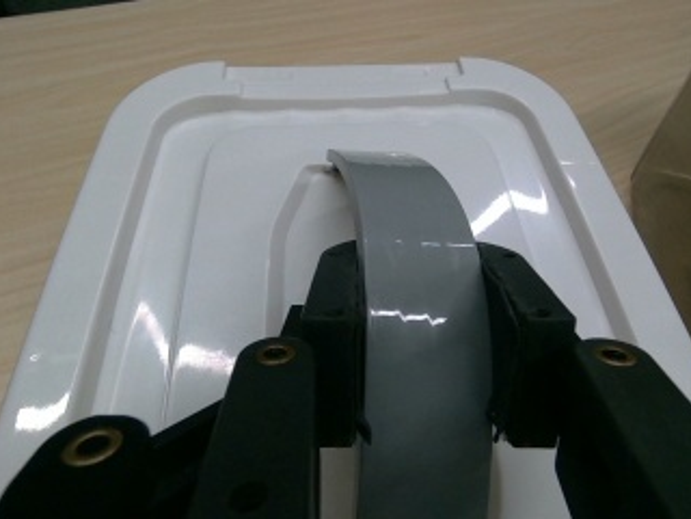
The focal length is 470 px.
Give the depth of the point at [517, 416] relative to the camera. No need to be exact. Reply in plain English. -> Close to 3 in.
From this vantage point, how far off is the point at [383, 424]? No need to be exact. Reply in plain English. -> I'd say 3 in.
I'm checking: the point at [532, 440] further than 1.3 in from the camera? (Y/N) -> Y
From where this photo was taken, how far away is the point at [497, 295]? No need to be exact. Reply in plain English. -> Maybe 3 in.
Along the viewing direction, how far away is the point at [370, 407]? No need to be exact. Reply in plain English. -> Around 3 in.
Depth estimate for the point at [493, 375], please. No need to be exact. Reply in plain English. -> That's 3 in.
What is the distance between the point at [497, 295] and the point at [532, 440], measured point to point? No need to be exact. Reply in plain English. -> That's roughly 1 in.
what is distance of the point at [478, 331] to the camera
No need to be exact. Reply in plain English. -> Somewhere near 3 in.
